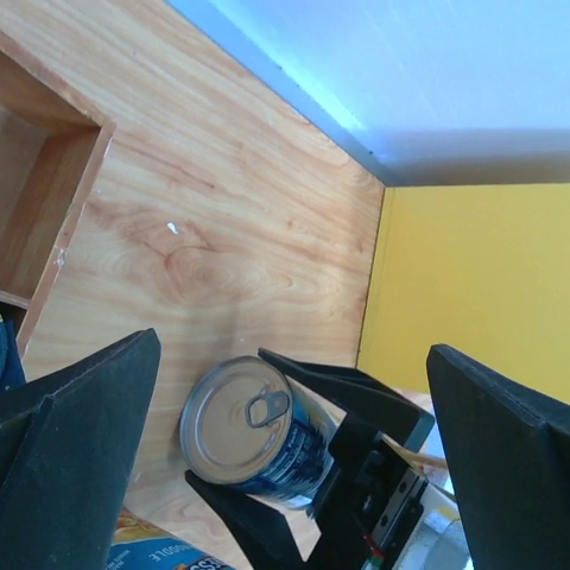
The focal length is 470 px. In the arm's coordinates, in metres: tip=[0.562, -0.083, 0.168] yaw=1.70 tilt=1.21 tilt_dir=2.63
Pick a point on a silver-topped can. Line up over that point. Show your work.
Silver-topped can: at (255, 436)
Spot straight below the gripper: (40, 316)
Error right in the picture ≈ 0.101 m
Error up in the picture ≈ -0.077 m
Picture right, in the arm's axes = (cos(yaw), sin(yaw)) = (cos(1.70), sin(1.70)) = (-0.129, 0.992)
Picture up, in the arm's axes = (-sin(yaw), cos(yaw)) = (-0.992, -0.129)
Move = error right × picture right + error up × picture up = 0.101 × (-0.129, 0.992) + (-0.077) × (-0.992, -0.129) = (0.063, 0.110) m
Target = tip + move = (0.562, -0.083) + (0.063, 0.110) = (0.625, 0.027) m
Distance to move = √(0.063² + 0.110²) = 0.127 m
Lined up before the move (within 0.02 m)? 0.127 ≥ 0.02, so no
